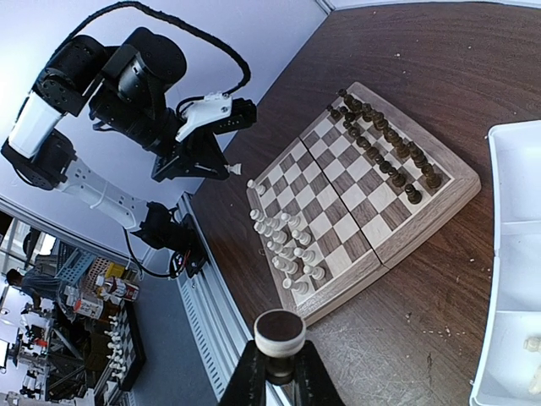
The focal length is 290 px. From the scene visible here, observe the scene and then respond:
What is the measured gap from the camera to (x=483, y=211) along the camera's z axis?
0.251m

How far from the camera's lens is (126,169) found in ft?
2.411

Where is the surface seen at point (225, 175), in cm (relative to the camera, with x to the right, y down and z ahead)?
(-7.0, -3.6, 40.5)

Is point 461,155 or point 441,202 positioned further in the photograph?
point 461,155

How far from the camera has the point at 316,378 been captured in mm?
66

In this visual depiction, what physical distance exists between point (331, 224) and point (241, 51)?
0.586 meters

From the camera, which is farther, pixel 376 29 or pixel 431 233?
pixel 376 29

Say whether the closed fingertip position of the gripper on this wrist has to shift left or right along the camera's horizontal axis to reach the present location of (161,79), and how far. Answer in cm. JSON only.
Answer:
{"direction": "left", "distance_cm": 10.7}

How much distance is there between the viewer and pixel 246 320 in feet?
1.419

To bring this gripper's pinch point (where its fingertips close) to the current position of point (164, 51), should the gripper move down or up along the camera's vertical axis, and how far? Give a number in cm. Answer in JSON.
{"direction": "up", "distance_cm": 19.9}

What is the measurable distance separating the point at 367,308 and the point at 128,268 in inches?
31.29

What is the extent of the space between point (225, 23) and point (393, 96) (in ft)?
1.680

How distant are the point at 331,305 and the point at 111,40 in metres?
0.743

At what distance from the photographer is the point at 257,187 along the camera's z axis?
20.52 inches

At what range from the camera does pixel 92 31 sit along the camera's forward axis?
20.59 inches

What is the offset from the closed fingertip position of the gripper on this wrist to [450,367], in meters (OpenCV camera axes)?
(0.168, 0.107, 0.117)

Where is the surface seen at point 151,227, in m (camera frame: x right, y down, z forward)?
(-0.256, 0.057, 0.561)

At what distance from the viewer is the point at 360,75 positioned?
1.615 feet

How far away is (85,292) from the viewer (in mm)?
799

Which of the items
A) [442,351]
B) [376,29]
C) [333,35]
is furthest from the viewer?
[333,35]

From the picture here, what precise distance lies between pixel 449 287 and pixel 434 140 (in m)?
0.171

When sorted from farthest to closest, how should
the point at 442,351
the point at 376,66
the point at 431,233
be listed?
the point at 376,66, the point at 431,233, the point at 442,351

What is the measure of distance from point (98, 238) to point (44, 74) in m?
0.682

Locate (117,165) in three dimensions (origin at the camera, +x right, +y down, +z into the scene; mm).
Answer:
(-439, -99, 718)

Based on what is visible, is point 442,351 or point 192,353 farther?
point 192,353

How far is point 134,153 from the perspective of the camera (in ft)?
2.389

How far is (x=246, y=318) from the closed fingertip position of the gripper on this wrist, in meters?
0.370
